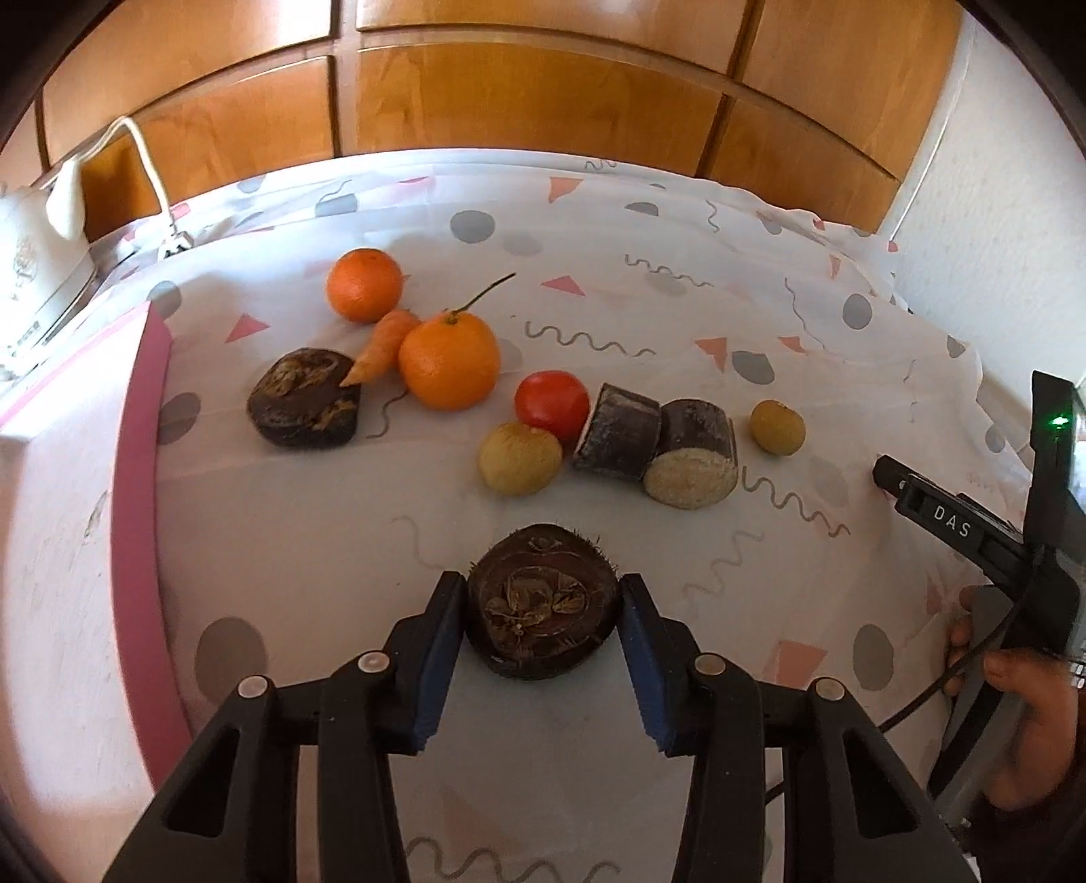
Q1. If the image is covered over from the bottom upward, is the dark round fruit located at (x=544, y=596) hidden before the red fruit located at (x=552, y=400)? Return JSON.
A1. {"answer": "yes"}

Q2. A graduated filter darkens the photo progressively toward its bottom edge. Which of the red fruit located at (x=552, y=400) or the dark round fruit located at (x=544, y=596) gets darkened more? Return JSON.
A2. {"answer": "the dark round fruit"}

